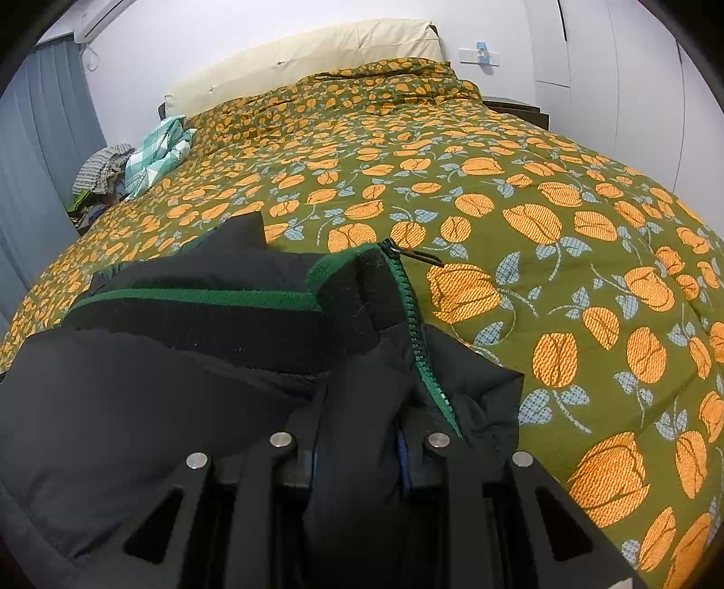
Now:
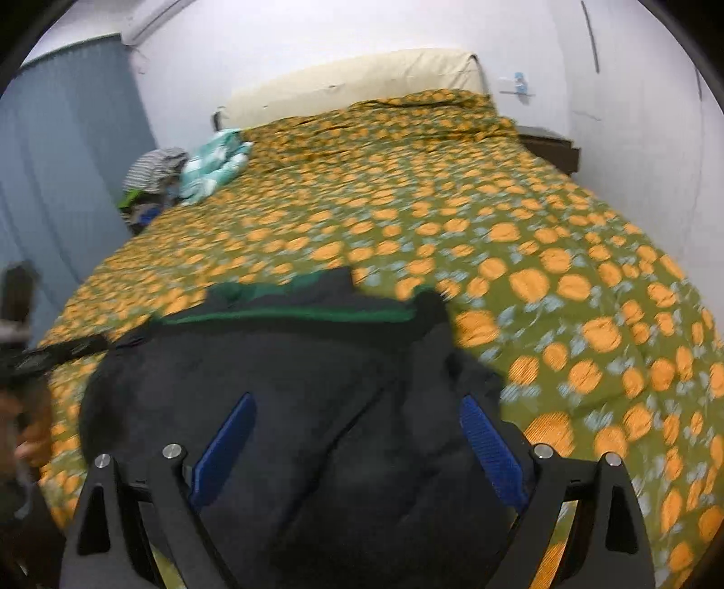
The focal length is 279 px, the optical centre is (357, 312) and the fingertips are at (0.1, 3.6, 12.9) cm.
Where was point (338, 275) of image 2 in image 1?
[231, 224]
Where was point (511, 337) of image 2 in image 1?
[524, 300]
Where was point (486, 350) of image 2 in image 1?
[485, 326]
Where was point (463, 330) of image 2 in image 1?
[440, 295]
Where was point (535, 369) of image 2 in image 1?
[576, 349]
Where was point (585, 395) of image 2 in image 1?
[654, 385]
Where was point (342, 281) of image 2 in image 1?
[237, 232]
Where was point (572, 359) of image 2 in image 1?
[625, 328]
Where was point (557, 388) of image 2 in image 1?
[615, 378]
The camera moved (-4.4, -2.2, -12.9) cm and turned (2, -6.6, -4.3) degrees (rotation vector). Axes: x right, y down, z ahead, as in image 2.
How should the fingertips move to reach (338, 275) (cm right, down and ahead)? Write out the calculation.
In image 1: (231, 224)
Lens distortion: too large to triangulate
Estimated depth ~ 34.2 cm
Right of the camera = (x - centre x) * depth / focal length = (338 - 357) * 34.2 / 279 = -2.3 cm
Down from the camera = (y - centre y) * depth / focal length = (275 - 312) * 34.2 / 279 = -4.5 cm
Offset = (right, down, depth) - fingertips = (-2.3, -4.5, 34.2) - (0.1, 3.6, 12.9) = (-2.4, -8.1, 21.3) cm
Would closing now pinch that exact spot? no
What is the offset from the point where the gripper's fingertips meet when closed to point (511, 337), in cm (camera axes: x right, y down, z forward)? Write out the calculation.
In image 1: (524, 300)
Lens distortion: significant, but it mostly cancels in the depth
With the camera's turn undone = (524, 300) rotated by (-2, 6.6, 4.3) degrees = (571, 324)
Parallax in x = 571 - 511 = 60 px
Pixels from centre = 571 - 357 = 214 px
Depth = (focal length * move right - pixels from centre * move ahead) / parallax = (279 * (-4.4) - 214 * (-12.9)) / 60 = (-1227.6 - (-2760.6)) / 60 = 1533 / 60 = 25.6 cm
Right of the camera ~ 16.0 cm
Down from the camera ~ 2.6 cm
Offset = (right, down, depth) - fingertips = (16.0, 2.6, 25.6) - (0.1, 3.6, 12.9) = (15.9, -1.0, 12.7) cm
Would closing now pinch that exact spot? no
